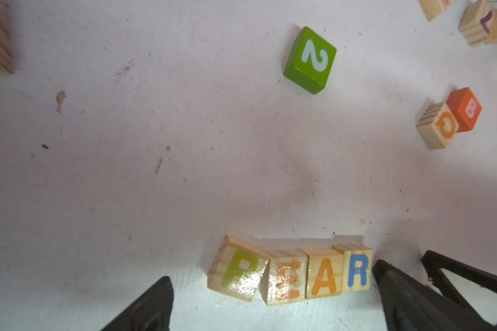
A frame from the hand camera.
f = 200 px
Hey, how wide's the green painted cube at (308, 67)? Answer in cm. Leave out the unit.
3.1
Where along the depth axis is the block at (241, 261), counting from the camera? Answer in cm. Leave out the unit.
12.6
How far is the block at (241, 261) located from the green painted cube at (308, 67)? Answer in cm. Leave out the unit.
12.9
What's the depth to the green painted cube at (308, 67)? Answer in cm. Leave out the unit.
13.8
